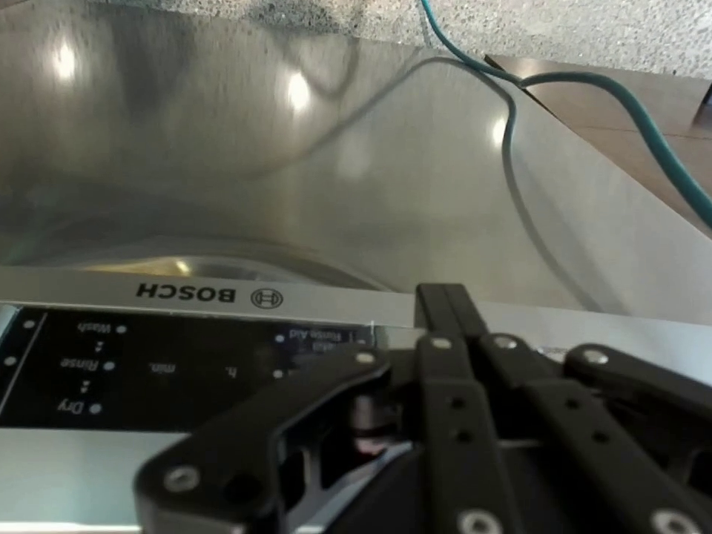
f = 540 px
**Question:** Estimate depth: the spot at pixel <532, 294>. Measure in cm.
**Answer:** About 26.7 centimetres

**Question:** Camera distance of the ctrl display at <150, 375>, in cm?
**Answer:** About 16.6 centimetres

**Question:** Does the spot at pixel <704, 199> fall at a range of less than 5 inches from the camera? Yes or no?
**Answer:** No

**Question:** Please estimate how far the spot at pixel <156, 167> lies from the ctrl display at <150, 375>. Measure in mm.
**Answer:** About 187 millimetres

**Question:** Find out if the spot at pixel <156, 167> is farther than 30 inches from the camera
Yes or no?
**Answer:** No

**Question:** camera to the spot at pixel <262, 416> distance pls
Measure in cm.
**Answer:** About 10.0 centimetres

